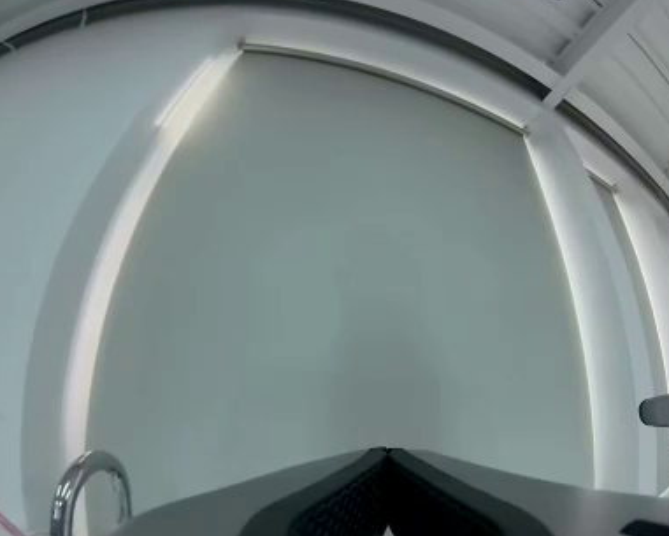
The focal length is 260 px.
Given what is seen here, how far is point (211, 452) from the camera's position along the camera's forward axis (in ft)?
1.474

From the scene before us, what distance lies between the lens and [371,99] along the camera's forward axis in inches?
43.05

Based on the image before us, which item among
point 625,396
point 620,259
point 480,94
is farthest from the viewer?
point 480,94

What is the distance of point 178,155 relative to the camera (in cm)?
79.0

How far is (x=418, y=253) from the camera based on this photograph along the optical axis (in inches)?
29.44

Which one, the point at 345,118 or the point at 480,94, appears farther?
the point at 480,94

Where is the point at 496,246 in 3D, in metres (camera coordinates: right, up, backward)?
(0.558, 0.091, -0.826)

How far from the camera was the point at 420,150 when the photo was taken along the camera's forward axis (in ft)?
3.222

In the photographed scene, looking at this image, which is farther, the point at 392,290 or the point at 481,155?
the point at 481,155

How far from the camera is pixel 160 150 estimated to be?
0.767 meters

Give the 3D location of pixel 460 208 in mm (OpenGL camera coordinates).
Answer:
(439, 226, -876)

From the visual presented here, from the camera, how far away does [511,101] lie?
3.921ft

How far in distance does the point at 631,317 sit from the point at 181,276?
1.504 metres

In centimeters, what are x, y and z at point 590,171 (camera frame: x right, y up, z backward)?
(177.1, 79.7, -135.6)

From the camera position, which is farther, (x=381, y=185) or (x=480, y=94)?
(x=480, y=94)

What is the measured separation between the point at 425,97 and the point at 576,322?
126.6 cm

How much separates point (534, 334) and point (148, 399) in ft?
3.542

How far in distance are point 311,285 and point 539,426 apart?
0.788m

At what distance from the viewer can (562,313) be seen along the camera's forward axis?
0.753 metres

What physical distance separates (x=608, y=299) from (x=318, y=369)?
1085 mm

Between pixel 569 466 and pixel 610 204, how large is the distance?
1849mm

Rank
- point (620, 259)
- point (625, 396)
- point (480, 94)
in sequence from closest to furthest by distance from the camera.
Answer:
point (625, 396) → point (620, 259) → point (480, 94)

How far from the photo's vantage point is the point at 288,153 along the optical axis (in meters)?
0.849
